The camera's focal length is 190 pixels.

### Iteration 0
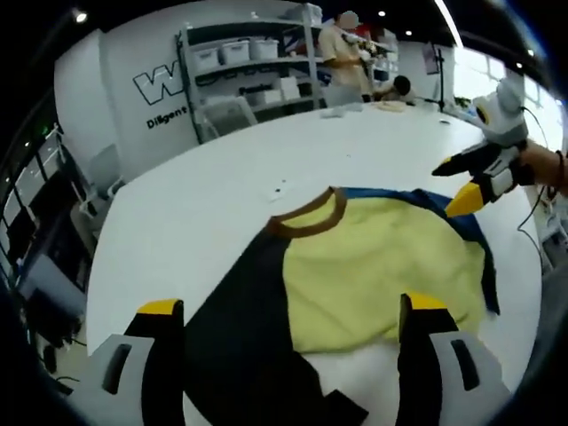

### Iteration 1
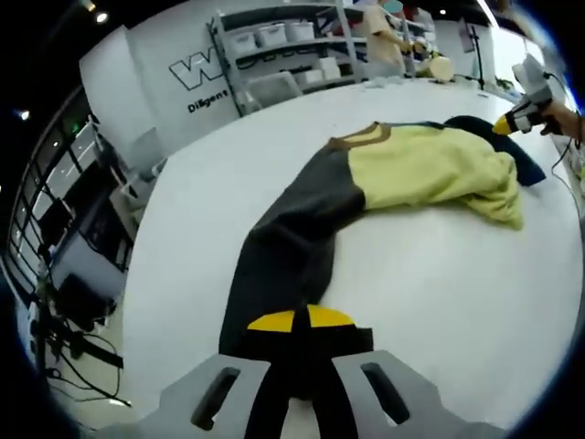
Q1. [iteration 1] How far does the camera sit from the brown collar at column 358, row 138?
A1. The camera is 31.4 centimeters from the brown collar at column 358, row 138.


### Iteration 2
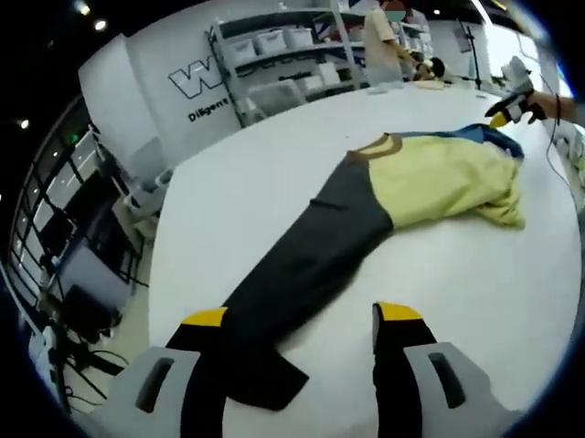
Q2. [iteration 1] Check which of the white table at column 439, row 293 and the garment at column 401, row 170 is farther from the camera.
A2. Farther: the garment

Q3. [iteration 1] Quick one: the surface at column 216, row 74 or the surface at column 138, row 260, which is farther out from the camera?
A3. Probably the surface at column 216, row 74.

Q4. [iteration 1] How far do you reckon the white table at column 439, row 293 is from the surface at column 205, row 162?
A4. It's about 53.6 centimeters.

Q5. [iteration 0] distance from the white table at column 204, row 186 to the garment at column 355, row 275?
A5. About 38.9 centimeters, straight-line.

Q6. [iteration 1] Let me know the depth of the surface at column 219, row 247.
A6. 21.5 centimeters or so.

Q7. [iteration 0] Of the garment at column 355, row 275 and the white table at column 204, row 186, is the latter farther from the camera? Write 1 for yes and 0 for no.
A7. 1

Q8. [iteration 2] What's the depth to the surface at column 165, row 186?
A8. Depth: 135.6 centimeters.

